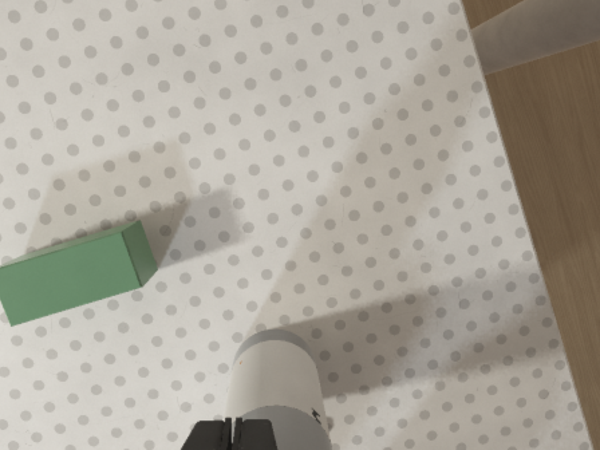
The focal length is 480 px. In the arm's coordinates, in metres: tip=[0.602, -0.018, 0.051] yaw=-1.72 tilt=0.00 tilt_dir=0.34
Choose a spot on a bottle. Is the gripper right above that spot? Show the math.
Bottle: at (279, 390)
Spot straight below the gripper: (254, 276)
Offset right in the picture: about 0.013 m
Offset up in the picture: about -0.030 m
Picture right, in the arm's axes = (cos(yaw), sin(yaw)) = (cos(-1.72), sin(-1.72)) = (-0.149, -0.989)
Picture up, in the arm's axes = (-sin(yaw), cos(yaw)) = (0.989, -0.149)
Move = offset right * picture right + offset up * picture up = 0.013 * (-0.149, -0.989) + (-0.030) * (0.989, -0.149) = (-0.032, -0.008) m
Goal = tip + move = (0.602, -0.018) + (-0.032, -0.008) = (0.570, -0.026) m
Length of the move = sqrt((-0.032)^2 + (-0.008)^2) = 0.033 m
Lined up (within 0.02 m)? 0.033 >= 0.02, so no
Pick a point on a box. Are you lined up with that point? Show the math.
Box: at (74, 273)
Spot straight below the gripper: (254, 276)
Offset right in the picture: about -0.083 m
Offset up in the picture: about 0.011 m
Picture right, in the arm's axes = (cos(yaw), sin(yaw)) = (cos(-1.72), sin(-1.72)) = (-0.149, -0.989)
Picture up, in the arm's axes = (-sin(yaw), cos(yaw)) = (0.989, -0.149)
Move = offset right * picture right + offset up * picture up = -0.083 * (-0.149, -0.989) + 0.011 * (0.989, -0.149) = (0.023, 0.080) m
Goal = tip + move = (0.602, -0.018) + (0.023, 0.080) = (0.625, 0.062) m
Length of the move = sqrt(0.023^2 + 0.080^2) = 0.083 m
Lined up (within 0.02 m)? 0.083 >= 0.02, so no
